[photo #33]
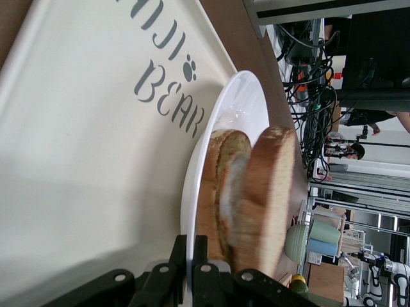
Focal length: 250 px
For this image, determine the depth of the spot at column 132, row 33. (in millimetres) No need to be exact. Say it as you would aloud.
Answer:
one hundred thirty-five millimetres
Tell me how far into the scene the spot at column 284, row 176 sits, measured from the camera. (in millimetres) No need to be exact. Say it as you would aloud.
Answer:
one hundred eighty-three millimetres
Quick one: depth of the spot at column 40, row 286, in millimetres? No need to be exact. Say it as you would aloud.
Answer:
one hundred five millimetres
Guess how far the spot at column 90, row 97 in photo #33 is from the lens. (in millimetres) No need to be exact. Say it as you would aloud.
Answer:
one hundred seventeen millimetres
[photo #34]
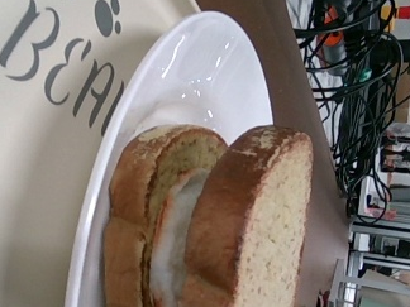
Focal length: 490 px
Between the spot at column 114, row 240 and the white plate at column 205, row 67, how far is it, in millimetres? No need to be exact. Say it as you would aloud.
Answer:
ninety-six millimetres
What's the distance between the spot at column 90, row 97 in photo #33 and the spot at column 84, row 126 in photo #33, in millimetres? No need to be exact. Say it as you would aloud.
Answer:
fourteen millimetres
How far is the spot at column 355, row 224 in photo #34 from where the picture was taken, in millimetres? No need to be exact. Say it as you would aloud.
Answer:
one thousand three hundred eighty-six millimetres
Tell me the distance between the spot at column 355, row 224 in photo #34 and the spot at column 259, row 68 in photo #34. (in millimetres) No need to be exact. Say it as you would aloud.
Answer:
one thousand two hundred five millimetres
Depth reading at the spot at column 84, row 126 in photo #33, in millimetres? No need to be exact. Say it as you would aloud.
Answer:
one hundred fifteen millimetres
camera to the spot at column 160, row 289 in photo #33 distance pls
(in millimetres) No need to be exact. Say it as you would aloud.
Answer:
ninety-eight millimetres
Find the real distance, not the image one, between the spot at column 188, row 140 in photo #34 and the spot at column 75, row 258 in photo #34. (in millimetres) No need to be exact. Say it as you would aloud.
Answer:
seventy-eight millimetres
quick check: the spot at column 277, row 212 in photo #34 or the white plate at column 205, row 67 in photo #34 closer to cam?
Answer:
the spot at column 277, row 212 in photo #34
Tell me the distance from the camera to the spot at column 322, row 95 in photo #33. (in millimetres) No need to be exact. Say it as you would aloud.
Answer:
seven hundred eighty-eight millimetres
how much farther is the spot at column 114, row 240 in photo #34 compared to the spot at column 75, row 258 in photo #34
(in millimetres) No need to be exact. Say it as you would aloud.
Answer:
forty-two millimetres
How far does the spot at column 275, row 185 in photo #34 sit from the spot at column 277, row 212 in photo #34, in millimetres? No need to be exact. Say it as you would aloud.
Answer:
sixteen millimetres
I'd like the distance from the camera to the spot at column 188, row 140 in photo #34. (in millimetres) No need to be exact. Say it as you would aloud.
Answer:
two hundred two millimetres
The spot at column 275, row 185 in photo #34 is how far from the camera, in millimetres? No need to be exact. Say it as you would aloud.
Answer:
one hundred eighty-six millimetres
